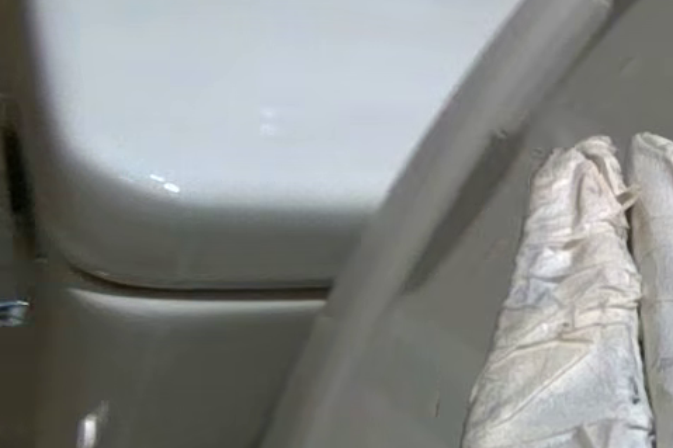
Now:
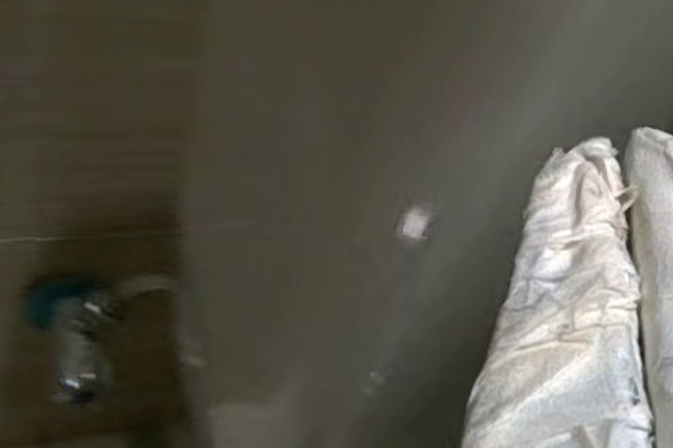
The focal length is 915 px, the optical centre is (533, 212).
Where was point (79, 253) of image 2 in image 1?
out of view
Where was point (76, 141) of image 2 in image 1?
out of view
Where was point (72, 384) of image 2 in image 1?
out of view
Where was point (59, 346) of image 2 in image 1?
out of view
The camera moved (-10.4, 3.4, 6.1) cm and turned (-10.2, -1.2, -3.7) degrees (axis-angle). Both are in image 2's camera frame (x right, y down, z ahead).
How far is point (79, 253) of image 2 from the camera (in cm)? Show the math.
In image 1: out of view, so can't triangulate
Depth ~ 56.3 cm
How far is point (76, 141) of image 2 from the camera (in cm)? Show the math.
In image 1: out of view, so can't triangulate
Depth ~ 49.7 cm
